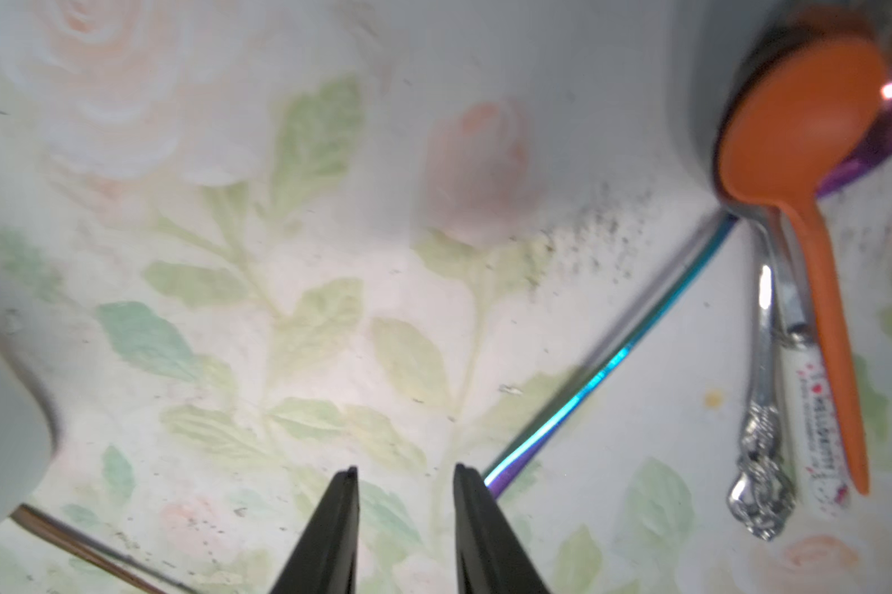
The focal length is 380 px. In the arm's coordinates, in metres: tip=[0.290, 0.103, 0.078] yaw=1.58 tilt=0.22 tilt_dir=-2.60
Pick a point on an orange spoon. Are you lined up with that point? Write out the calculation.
Orange spoon: at (796, 112)
Going straight down, the gripper lands at: (412, 348)
Error right in the picture ≈ 0.103 m
Error up in the picture ≈ 0.085 m
Picture right, in the arm's axes = (cos(yaw), sin(yaw)) = (cos(1.58), sin(1.58)) = (-0.009, 1.000)
Picture up, in the arm's axes = (-sin(yaw), cos(yaw)) = (-1.000, -0.009)
Move = error right × picture right + error up × picture up = 0.103 × (-0.009, 1.000) + 0.085 × (-1.000, -0.009) = (-0.086, 0.102) m
Goal = tip + move = (0.290, 0.103) + (-0.086, 0.102) = (0.204, 0.205) m
Length of the move = √((-0.086)² + 0.102²) = 0.133 m
Lined up (within 0.02 m)? 0.133 ≥ 0.02, so no
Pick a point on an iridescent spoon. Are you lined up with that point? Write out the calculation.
Iridescent spoon: at (610, 364)
Going straight down, the gripper lands at: (412, 348)
Error right in the picture ≈ 0.080 m
Error up in the picture ≈ -0.002 m
Picture right, in the arm's axes = (cos(yaw), sin(yaw)) = (cos(1.58), sin(1.58)) = (-0.009, 1.000)
Picture up, in the arm's axes = (-sin(yaw), cos(yaw)) = (-1.000, -0.009)
Move = error right × picture right + error up × picture up = 0.080 × (-0.009, 1.000) + (-0.002) × (-1.000, -0.009) = (0.001, 0.080) m
Goal = tip + move = (0.290, 0.103) + (0.001, 0.080) = (0.291, 0.183) m
Length of the move = √(0.001² + 0.080²) = 0.080 m
Lined up (within 0.02 m)? 0.080 ≥ 0.02, so no
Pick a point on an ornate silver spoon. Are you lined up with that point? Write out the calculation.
Ornate silver spoon: at (762, 446)
Going straight down, the gripper lands at: (412, 348)
Error right in the picture ≈ 0.146 m
Error up in the picture ≈ -0.034 m
Picture right, in the arm's axes = (cos(yaw), sin(yaw)) = (cos(1.58), sin(1.58)) = (-0.009, 1.000)
Picture up, in the arm's axes = (-sin(yaw), cos(yaw)) = (-1.000, -0.009)
Move = error right × picture right + error up × picture up = 0.146 × (-0.009, 1.000) + (-0.034) × (-1.000, -0.009) = (0.033, 0.146) m
Goal = tip + move = (0.290, 0.103) + (0.033, 0.146) = (0.323, 0.249) m
Length of the move = √(0.033² + 0.146²) = 0.150 m
Lined up (within 0.02 m)? 0.150 ≥ 0.02, so no
